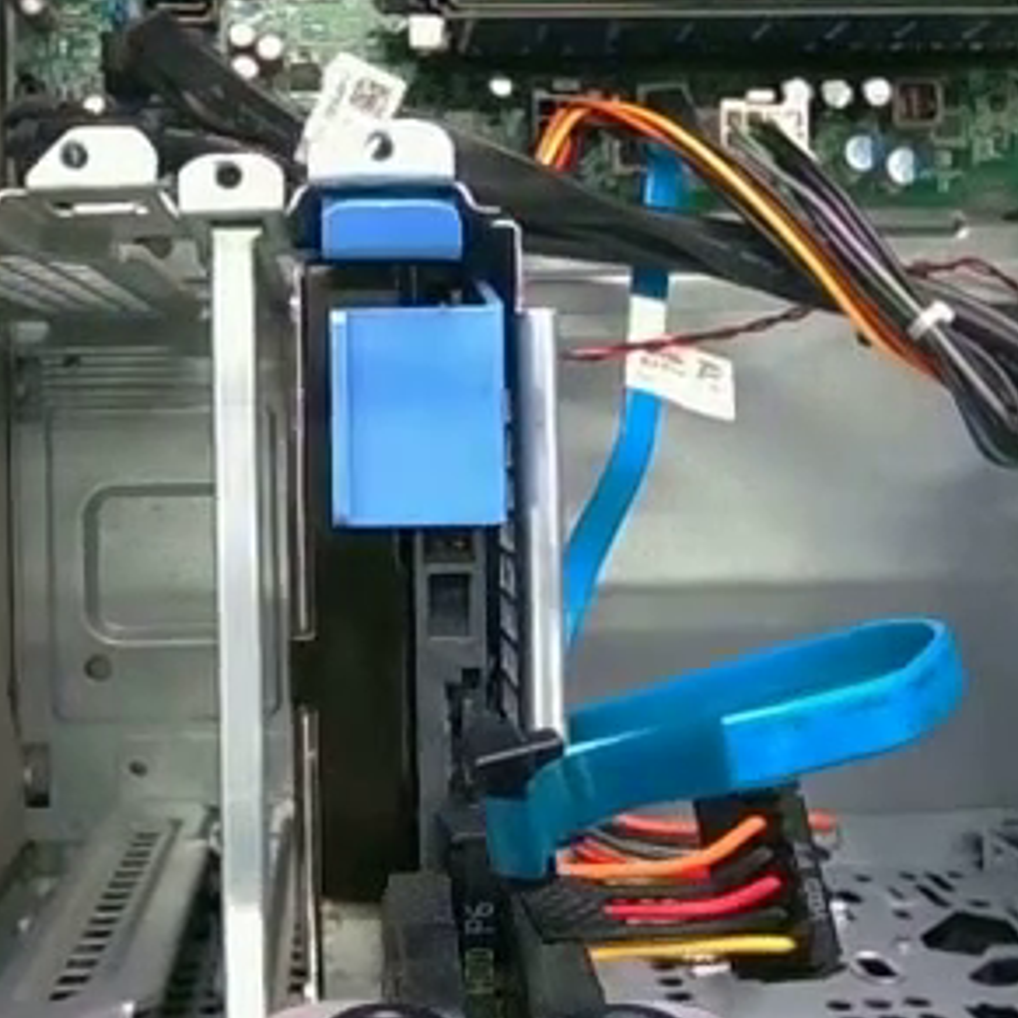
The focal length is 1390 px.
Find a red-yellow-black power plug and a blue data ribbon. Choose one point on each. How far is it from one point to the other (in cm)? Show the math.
Red-yellow-black power plug: at (683, 879), depth ≈ 17.3 cm
Blue data ribbon: at (753, 722), depth ≈ 18.2 cm
Difference across the image ≈ 2.1 cm
Depth difference = 18.2 - 17.3 = 0.9 cm
Straight-line distance = √(difference across the image² + depth difference²) = √(2.1² + 0.9²) = 2.3 cm
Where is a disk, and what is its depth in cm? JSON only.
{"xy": [411, 603], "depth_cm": 17.1}
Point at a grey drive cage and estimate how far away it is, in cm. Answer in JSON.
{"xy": [106, 564], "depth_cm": 31.7}
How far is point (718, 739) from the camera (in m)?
0.185
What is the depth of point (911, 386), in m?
0.328
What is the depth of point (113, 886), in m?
0.262
